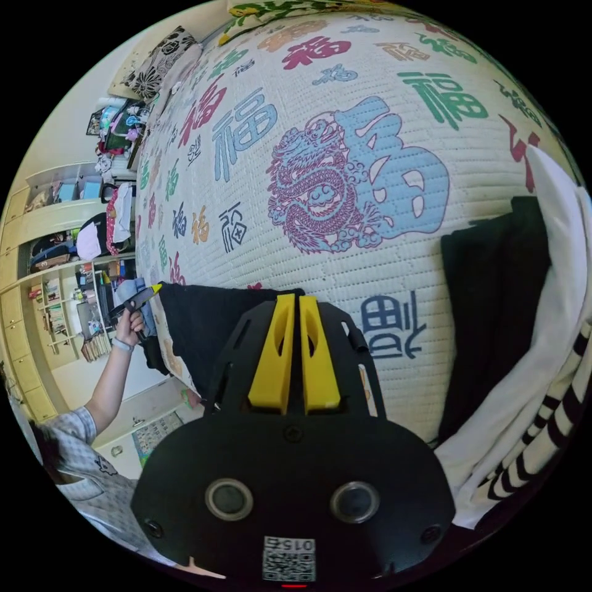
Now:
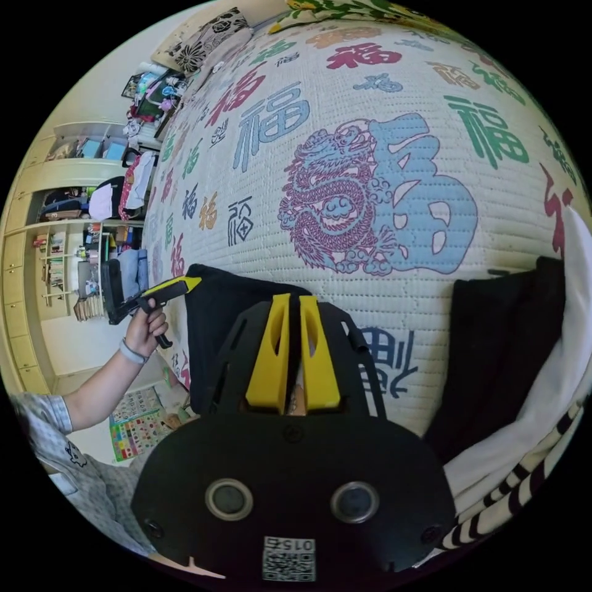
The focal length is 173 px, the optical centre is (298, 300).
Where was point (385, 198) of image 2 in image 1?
[362, 177]
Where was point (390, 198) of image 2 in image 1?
[366, 176]
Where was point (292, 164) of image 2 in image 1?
[272, 165]
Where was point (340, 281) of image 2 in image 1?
[337, 260]
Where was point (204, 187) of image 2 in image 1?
[191, 204]
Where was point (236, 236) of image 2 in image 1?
[232, 242]
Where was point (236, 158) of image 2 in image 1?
[217, 171]
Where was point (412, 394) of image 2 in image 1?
[426, 352]
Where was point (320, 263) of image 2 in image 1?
[315, 248]
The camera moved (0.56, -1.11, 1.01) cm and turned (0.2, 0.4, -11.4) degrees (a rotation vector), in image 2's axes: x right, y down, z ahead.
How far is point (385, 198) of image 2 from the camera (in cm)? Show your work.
Match in image 1: (362, 177)
Lens distortion: too large to triangulate
Depth by eye: about 10.4 cm
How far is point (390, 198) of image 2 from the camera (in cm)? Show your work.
Match in image 1: (366, 176)
Lens distortion: too large to triangulate
Depth by eye: about 10.2 cm
